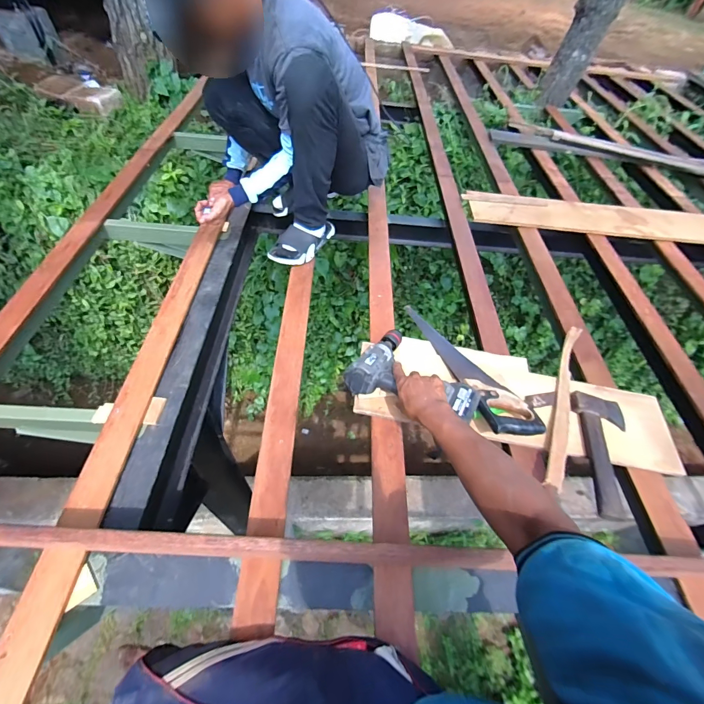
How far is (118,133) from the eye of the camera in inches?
79.82

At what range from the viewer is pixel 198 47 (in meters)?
0.81

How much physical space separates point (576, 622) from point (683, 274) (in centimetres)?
142.5

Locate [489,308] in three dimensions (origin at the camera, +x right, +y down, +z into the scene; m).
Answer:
(0.384, -0.123, 0.971)

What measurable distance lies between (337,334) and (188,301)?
161.0cm

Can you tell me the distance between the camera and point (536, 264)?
110.7 cm

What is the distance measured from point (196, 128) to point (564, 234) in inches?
77.85

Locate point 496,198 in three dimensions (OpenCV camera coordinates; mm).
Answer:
(545, -577, 1306)

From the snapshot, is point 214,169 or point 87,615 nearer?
point 87,615

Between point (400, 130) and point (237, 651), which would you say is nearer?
point (237, 651)

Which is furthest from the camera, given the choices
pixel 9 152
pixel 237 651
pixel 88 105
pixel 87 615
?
pixel 88 105

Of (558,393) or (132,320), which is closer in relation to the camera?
(558,393)

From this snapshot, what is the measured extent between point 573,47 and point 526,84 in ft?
0.96

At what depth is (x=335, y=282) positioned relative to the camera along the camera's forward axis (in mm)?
2082

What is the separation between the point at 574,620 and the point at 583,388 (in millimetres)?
697

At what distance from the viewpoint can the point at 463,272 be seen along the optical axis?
3.488 feet

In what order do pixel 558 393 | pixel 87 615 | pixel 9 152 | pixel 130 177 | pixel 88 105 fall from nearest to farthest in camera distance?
pixel 87 615
pixel 558 393
pixel 130 177
pixel 9 152
pixel 88 105

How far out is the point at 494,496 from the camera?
0.44m

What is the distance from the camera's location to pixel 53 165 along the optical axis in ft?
5.96

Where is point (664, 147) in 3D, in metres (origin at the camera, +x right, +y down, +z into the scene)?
(1.722, -1.125, 1.912)

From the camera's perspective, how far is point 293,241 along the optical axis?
39.40 inches

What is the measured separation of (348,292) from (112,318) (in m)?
1.66

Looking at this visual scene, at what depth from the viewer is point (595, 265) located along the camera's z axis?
1.21m
